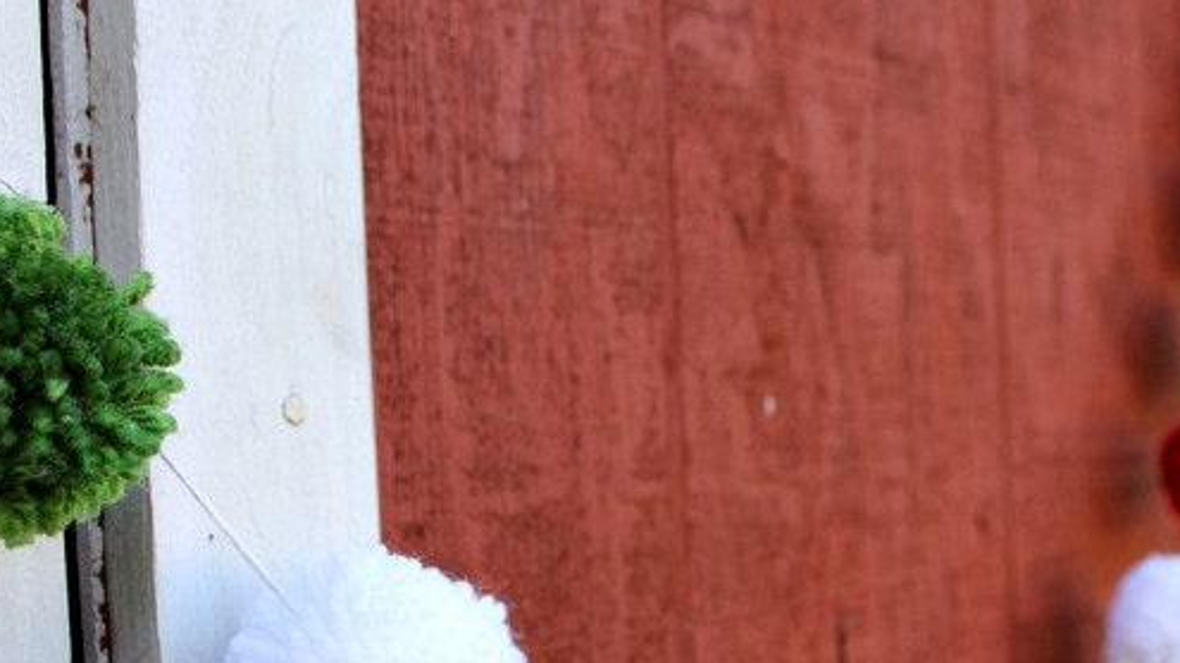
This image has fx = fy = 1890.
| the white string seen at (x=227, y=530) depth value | 436mm |
